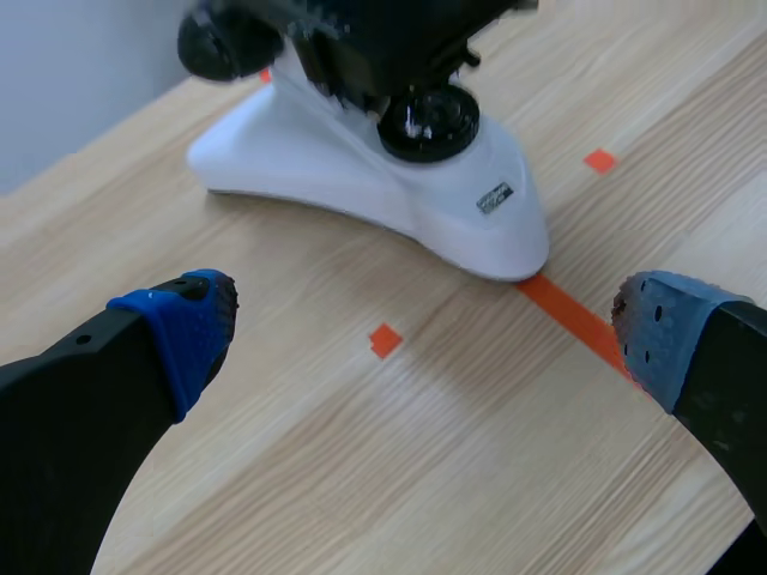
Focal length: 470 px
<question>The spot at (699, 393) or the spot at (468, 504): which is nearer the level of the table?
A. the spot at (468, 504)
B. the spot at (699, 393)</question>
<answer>A</answer>
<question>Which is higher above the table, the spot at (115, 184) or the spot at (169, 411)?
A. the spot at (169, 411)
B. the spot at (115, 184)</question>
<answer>A</answer>
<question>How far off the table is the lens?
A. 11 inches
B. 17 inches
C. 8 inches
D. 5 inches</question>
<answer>A</answer>
